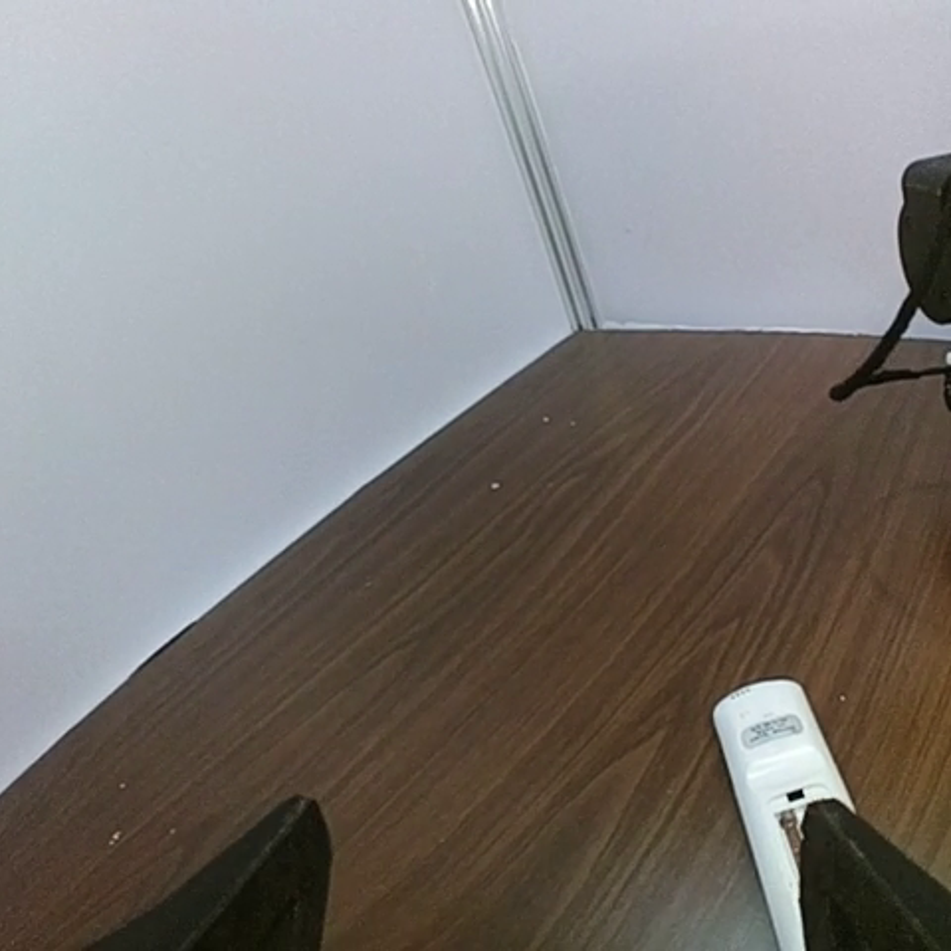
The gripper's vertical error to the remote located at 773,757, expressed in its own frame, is 0.121 meters down.
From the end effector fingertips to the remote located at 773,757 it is 0.198 meters.
